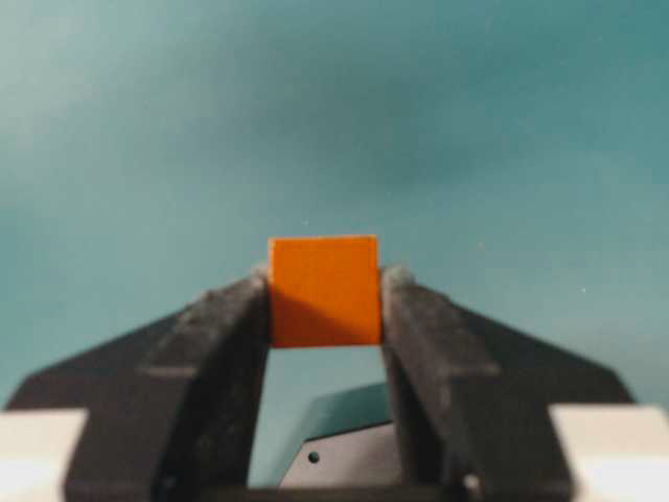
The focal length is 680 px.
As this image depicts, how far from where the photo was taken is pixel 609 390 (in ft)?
0.279

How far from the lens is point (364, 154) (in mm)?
315

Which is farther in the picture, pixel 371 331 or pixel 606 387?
pixel 371 331

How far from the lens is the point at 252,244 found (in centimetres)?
32.1

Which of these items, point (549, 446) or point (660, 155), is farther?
point (660, 155)

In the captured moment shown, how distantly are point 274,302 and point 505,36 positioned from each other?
0.215m

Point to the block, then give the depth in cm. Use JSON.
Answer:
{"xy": [325, 292], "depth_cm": 14.6}

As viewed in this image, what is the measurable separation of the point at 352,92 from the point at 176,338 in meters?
0.235

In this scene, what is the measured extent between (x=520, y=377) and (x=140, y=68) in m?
0.292

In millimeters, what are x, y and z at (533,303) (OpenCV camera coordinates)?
(90, 19, 300)

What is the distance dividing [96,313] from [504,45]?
0.753ft

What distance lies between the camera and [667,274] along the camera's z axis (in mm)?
293

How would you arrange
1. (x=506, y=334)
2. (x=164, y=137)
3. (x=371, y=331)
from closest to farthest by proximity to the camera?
(x=506, y=334)
(x=371, y=331)
(x=164, y=137)

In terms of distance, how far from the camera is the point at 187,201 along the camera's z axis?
32.6 centimetres

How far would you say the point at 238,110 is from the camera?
32.4 centimetres

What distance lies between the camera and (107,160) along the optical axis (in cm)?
33.3

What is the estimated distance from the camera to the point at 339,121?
1.040 feet

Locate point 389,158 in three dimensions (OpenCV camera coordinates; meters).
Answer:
(0.027, -0.047, 0.313)
